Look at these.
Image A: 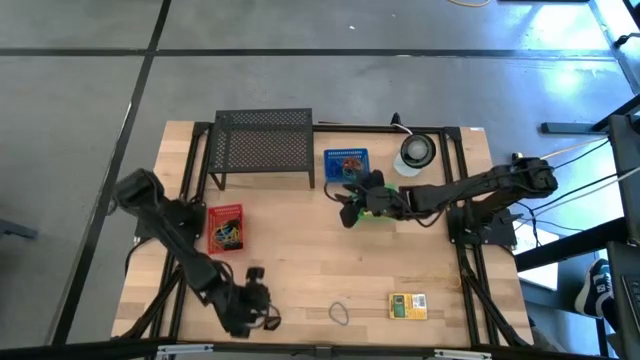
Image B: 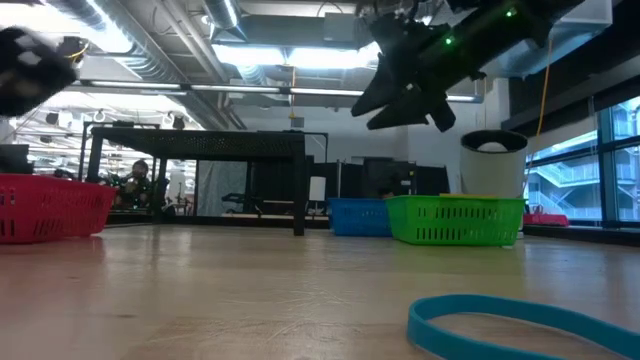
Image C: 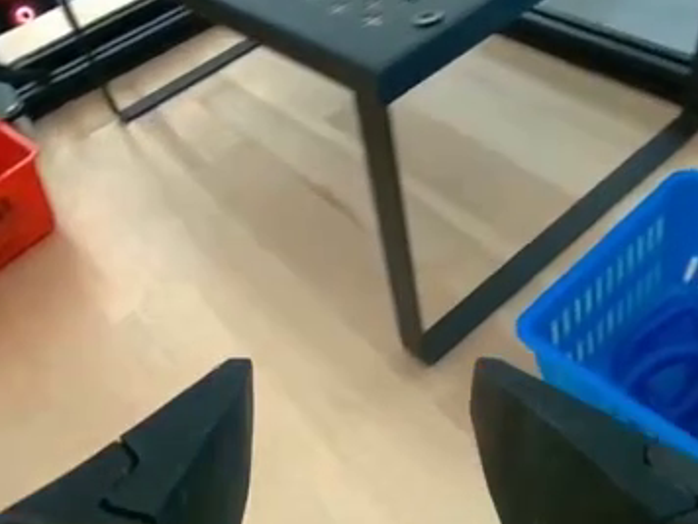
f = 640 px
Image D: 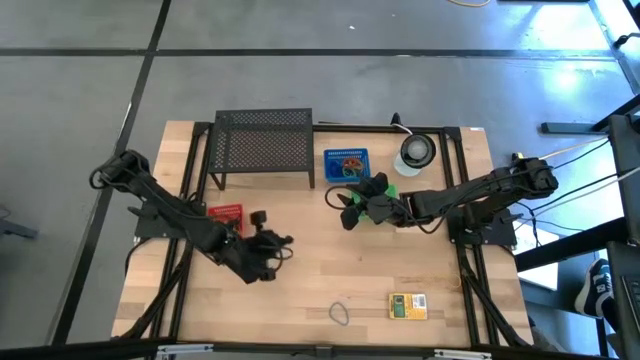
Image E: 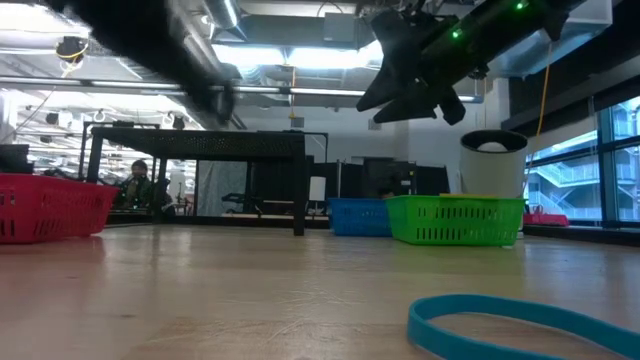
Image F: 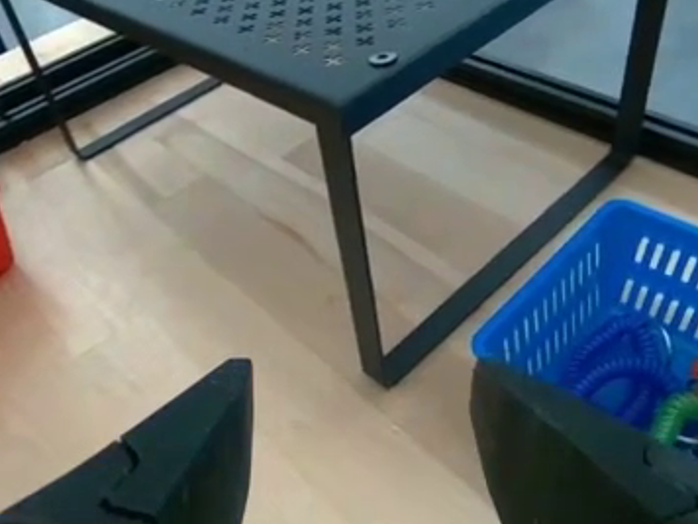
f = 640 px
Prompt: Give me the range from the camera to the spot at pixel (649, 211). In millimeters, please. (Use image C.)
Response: Roughly 262 millimeters from the viewpoint.

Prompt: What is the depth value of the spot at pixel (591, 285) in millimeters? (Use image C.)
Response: 251 millimeters.

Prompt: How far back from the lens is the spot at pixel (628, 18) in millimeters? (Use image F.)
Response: 2263 millimeters from the camera.

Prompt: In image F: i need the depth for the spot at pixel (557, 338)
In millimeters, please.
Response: Roughly 293 millimeters from the viewpoint.

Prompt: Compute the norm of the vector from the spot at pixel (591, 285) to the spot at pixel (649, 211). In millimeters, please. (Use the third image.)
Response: Close to 41 millimeters.

